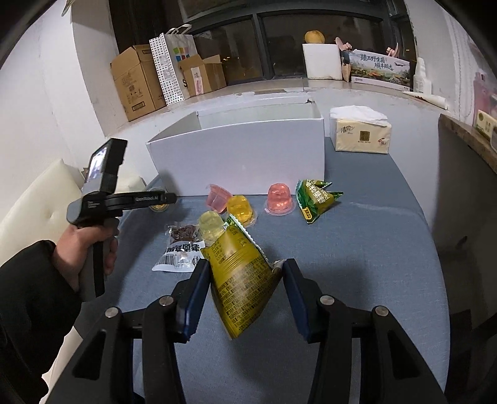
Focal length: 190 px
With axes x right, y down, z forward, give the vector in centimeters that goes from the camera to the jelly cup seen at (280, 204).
(4.9, -1.5, 26.2)
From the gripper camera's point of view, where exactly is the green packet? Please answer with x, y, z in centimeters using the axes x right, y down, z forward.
(9.0, -1.8, 23.5)
